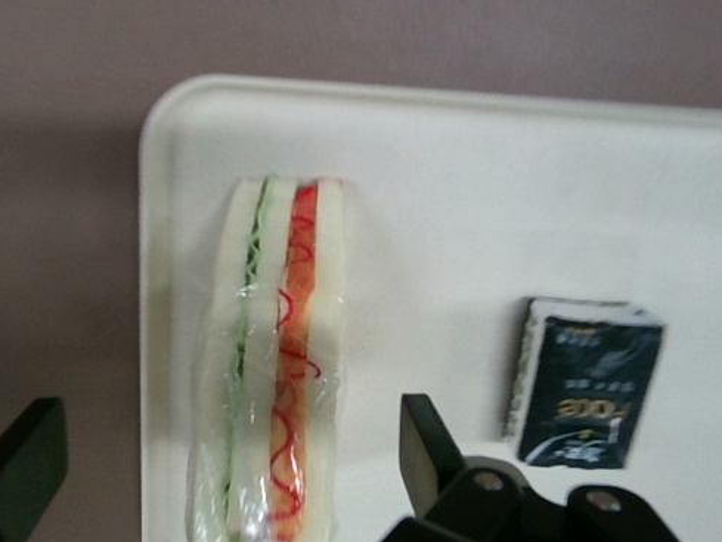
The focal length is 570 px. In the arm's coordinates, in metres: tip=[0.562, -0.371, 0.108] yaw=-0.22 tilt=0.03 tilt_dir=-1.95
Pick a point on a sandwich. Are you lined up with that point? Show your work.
Sandwich: pixel (273, 364)
Going straight down, the gripper lands at: (273, 335)
Gap right in the image ≈ 0.001 m
Gap up in the image ≈ -0.009 m
Image right, in the arm's axes = (cos(yaw), sin(yaw)) = (cos(-0.22), sin(-0.22)) = (0.976, -0.218)
Image up, in the arm's axes = (-sin(yaw), cos(yaw)) = (0.218, 0.976)
Move = gap right × image right + gap up × image up = 0.001 × (0.976, -0.218) + (-0.009) × (0.218, 0.976) = (-0.001, -0.009) m
Target = tip + move = (0.562, -0.371) + (-0.001, -0.009) = (0.561, -0.380) m
Length of the move = √((-0.001)² + (-0.009)²) = 0.009 m
Lined up (within 0.02 m)? 0.009 < 0.02, so yes
